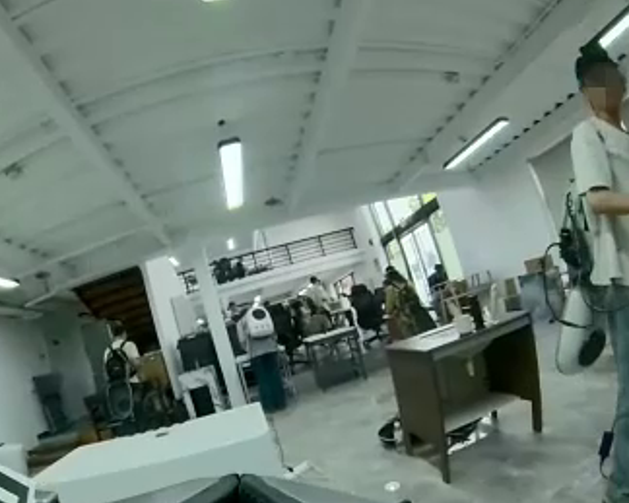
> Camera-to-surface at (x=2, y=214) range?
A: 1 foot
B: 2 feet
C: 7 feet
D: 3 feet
C: 7 feet
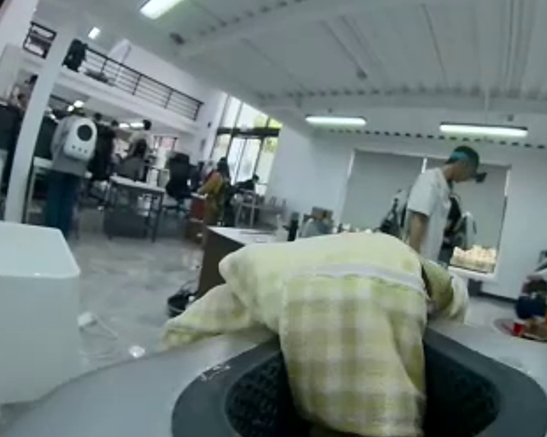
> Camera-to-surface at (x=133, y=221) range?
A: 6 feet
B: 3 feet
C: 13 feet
C: 13 feet
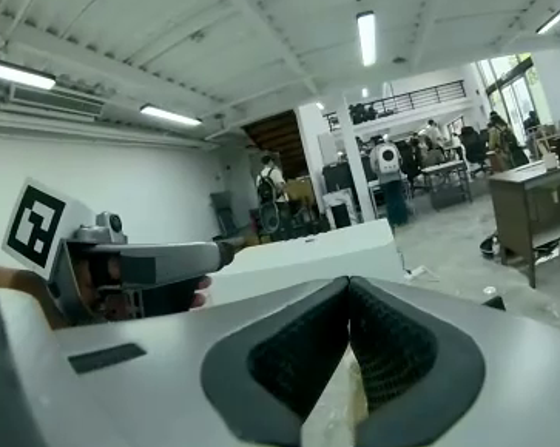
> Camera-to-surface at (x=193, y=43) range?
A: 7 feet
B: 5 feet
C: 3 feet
A: 7 feet
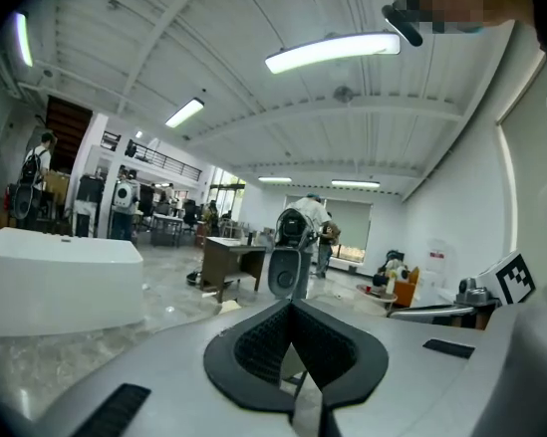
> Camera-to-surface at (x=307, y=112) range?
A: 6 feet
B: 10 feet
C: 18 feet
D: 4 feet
A: 6 feet
